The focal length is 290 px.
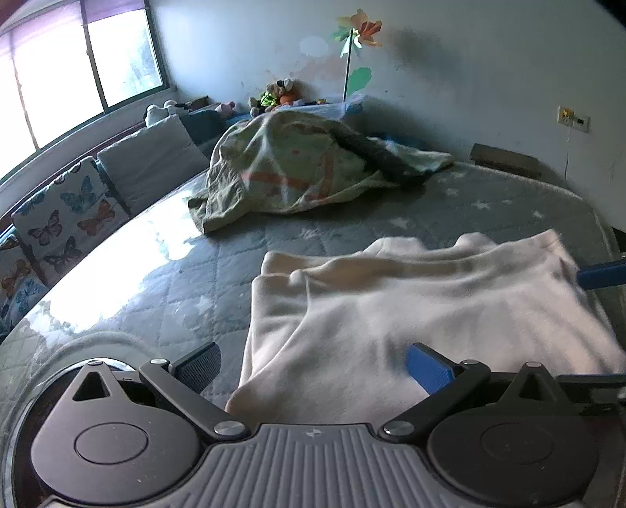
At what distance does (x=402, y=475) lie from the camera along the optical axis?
41 millimetres

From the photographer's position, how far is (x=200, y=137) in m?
1.789

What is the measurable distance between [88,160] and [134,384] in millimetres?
1793

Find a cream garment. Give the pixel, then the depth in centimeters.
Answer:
(411, 305), 18.8 centimeters

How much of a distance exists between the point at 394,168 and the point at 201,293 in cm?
27.2

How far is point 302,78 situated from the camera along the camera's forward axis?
5.061ft

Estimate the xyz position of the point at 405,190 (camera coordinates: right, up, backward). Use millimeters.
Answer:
(116, 107, -348)

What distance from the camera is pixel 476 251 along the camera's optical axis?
0.205 meters

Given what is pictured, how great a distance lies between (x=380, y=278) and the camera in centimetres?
21.4

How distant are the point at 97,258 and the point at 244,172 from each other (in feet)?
0.931

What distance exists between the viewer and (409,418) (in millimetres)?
63

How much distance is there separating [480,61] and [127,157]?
1.994m

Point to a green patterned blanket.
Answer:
(297,172)

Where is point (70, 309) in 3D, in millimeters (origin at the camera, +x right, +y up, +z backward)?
(-333, -48, -289)

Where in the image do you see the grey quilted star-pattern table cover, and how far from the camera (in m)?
[219, 297], 0.255 m

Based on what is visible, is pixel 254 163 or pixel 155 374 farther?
pixel 254 163

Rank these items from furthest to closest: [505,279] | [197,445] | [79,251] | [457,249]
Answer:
[79,251], [457,249], [505,279], [197,445]

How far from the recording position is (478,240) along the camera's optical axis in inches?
8.48

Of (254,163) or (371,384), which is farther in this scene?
(254,163)

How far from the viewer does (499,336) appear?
0.512ft
